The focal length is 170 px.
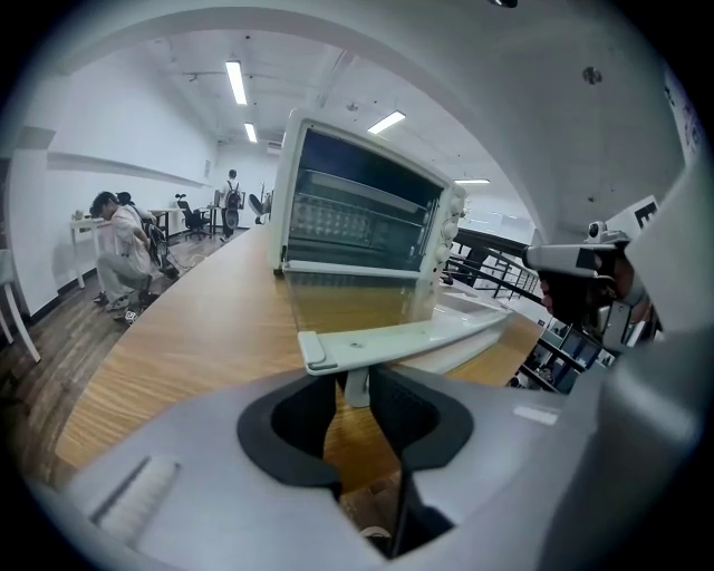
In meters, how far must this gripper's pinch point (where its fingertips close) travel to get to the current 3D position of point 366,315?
0.085

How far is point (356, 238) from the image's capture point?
0.330m

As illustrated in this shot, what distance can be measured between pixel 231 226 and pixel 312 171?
4.636 m

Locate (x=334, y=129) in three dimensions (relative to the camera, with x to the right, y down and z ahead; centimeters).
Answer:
(-2.9, -23.3, 20.2)

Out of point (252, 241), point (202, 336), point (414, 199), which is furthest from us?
point (252, 241)

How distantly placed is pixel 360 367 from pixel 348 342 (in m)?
0.017

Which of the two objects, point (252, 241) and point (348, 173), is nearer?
point (348, 173)

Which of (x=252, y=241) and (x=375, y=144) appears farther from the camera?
(x=252, y=241)

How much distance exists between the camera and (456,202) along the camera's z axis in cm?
34.1

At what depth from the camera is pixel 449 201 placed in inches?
13.37

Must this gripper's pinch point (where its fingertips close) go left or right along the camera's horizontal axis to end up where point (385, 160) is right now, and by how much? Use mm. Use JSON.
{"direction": "right", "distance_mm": 50}

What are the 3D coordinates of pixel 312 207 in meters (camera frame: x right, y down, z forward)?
(-0.070, -0.131, 0.274)

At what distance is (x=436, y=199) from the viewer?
348 millimetres

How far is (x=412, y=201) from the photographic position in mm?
342

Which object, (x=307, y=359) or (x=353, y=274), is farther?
(x=353, y=274)

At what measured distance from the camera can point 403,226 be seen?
36.7 centimetres

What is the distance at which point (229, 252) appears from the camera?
358 millimetres

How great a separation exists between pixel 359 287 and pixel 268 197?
3248 mm

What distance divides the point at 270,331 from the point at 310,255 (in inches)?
6.80

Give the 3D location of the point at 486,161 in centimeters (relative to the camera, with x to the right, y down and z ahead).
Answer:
(344.6, -314.6, 307.2)

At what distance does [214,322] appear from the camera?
143 millimetres

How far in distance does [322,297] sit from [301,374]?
0.482ft

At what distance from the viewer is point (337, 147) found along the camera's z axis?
0.744 feet

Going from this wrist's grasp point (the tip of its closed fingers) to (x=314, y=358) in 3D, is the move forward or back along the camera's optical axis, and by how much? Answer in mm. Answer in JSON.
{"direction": "back", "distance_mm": 22}

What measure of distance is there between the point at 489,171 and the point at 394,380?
584.2cm

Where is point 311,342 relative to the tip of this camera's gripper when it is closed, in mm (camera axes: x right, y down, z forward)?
(-33, -16, -12)

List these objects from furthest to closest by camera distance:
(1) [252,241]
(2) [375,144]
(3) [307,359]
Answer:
(1) [252,241], (2) [375,144], (3) [307,359]
